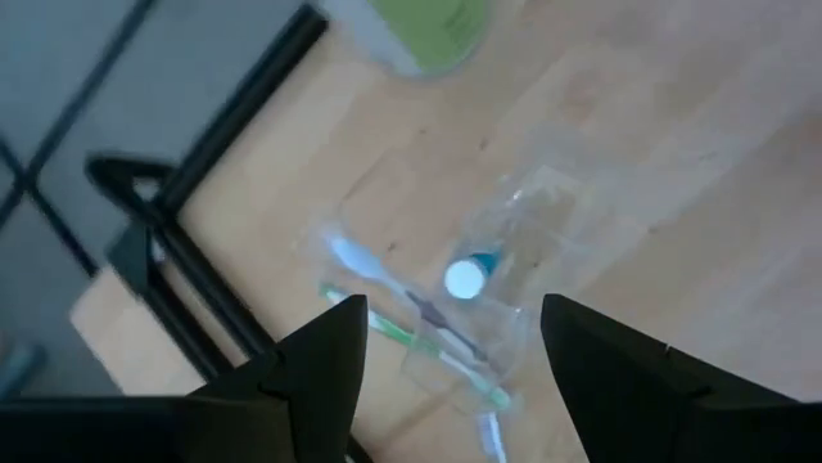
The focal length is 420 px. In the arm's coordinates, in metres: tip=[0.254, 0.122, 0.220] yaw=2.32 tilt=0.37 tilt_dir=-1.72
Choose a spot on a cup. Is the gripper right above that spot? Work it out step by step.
Cup: pixel (500, 269)
Going straight down, the gripper lands at: (495, 241)
Gap right in the picture ≈ 0.004 m
Gap up in the picture ≈ -0.021 m
Picture right, in the arm's axes = (cos(yaw), sin(yaw)) = (cos(2.32), sin(2.32)) = (-0.681, 0.732)
Picture up, in the arm's axes = (-sin(yaw), cos(yaw)) = (-0.732, -0.681)
Move = gap right × picture right + gap up × picture up = 0.004 × (-0.681, 0.732) + (-0.021) × (-0.732, -0.681) = (0.013, 0.017) m
Goal = tip + move = (0.254, 0.122) + (0.013, 0.017) = (0.267, 0.139) m
Length of the move = √(0.013² + 0.017²) = 0.021 m
Lined up (within 0.02 m)? 0.021 ≥ 0.02, so no
